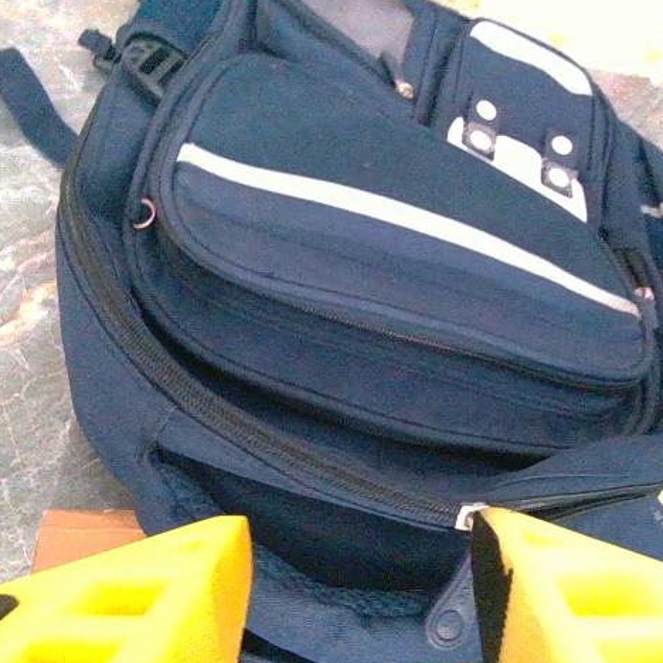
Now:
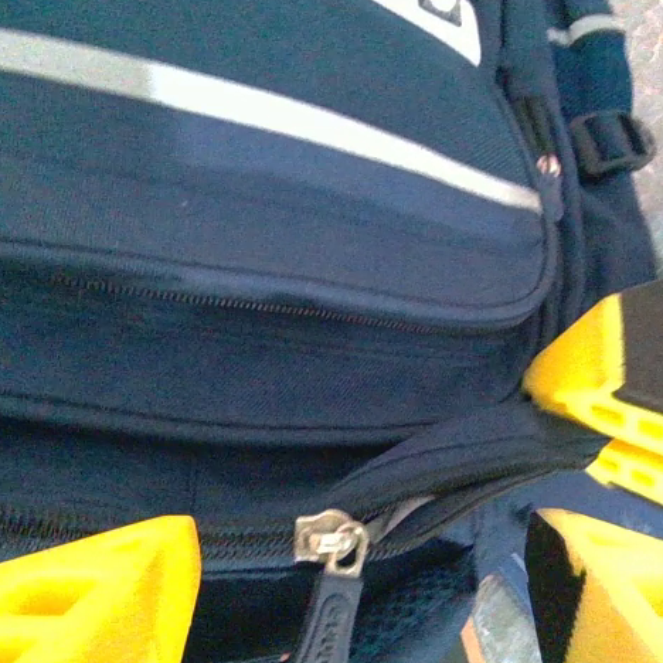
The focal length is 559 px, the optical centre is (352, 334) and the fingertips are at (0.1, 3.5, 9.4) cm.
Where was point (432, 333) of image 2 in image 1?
[559, 383]
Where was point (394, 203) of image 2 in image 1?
[530, 295]
